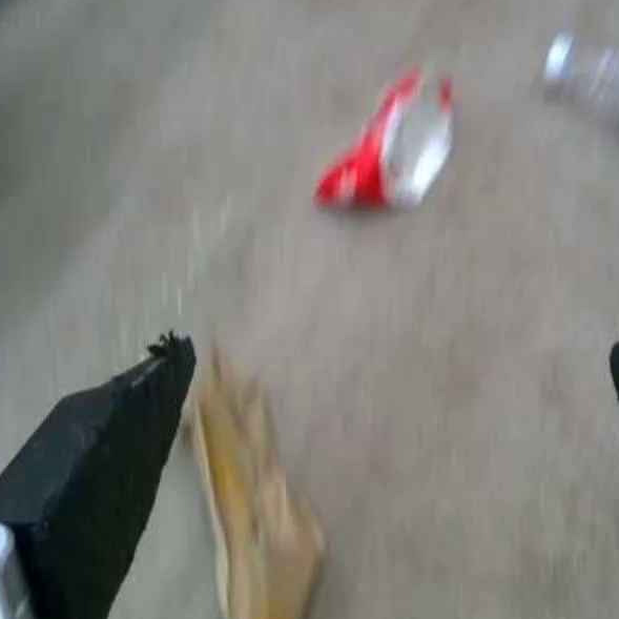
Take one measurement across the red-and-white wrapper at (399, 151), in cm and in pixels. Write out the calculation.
True size ≈ 7.6 cm
Opposite edges: (367, 128), (434, 178)
Size in the image = √((434 - 367)² + (178 - 128)²) = 84 px
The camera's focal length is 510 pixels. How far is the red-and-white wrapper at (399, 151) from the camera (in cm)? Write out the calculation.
Depth = focal length × true size / size in the image = 510 × 7.6 / 84 = 46.1 cm
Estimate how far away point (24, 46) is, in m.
0.619
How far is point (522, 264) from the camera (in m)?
0.450
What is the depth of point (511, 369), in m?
0.410
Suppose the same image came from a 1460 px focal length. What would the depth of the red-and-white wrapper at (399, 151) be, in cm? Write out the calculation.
Depth = focal length × true size / size in the image = 1460 × 7.6 / 84 = 132.1 cm
